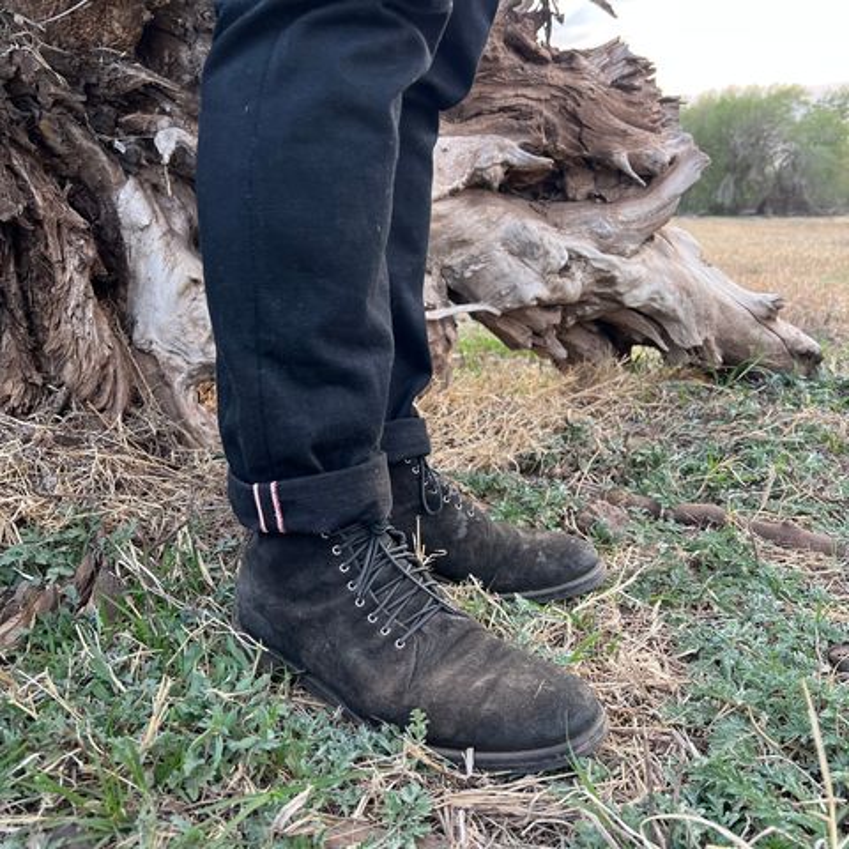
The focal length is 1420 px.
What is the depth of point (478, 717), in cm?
107.3
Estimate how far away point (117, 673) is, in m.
1.128
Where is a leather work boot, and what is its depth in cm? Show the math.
Location: (409, 650)
Edges: (243, 561), (589, 752)
Size in pixels = √((589 - 243)² + (752 - 561)²) = 395 px
Real size ≈ 31.1 cm
Distance from the camera = focal length × real size / size in pixels = 1420 × 31.1 / 395 = 111.8 cm
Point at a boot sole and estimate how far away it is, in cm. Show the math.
Location: (455, 754)
Edges: (232, 623), (589, 754)
Size in pixels = √((589 - 232)² + (754 - 623)²) = 380 px
Real size ≈ 28.7 cm
Distance from the camera = focal length × real size / size in pixels = 1420 × 28.7 / 380 = 107.2 cm
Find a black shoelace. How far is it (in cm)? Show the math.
Location: (388, 579)
Edges: (349, 529), (423, 627)
Size in pixels = √((423 - 349)² + (627 - 529)²) = 123 px
Real size ≈ 9.8 cm
Distance from the camera = focal length × real size / size in pixels = 1420 × 9.8 / 123 = 113.1 cm
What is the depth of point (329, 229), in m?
1.030
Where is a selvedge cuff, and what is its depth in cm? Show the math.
Location: (313, 499)
Edges: (234, 510), (391, 490)
Size in pixels = √((391 - 234)² + (510 - 490)²) = 158 px
Real size ≈ 12.1 cm
Distance from the camera = focal length × real size / size in pixels = 1420 × 12.1 / 158 = 108.7 cm
